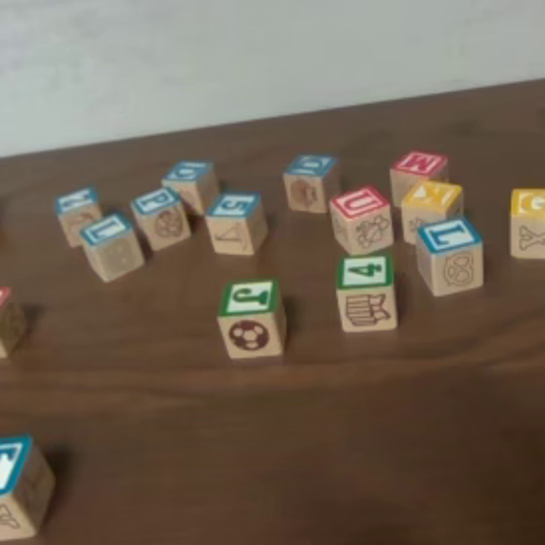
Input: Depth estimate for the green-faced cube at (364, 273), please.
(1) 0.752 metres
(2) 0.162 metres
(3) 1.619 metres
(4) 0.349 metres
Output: (4)
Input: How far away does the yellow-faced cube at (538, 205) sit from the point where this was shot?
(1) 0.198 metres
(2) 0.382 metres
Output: (2)
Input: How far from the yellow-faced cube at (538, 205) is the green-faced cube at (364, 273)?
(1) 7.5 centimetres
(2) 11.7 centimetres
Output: (2)
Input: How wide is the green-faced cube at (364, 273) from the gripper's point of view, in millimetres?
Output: 30 millimetres
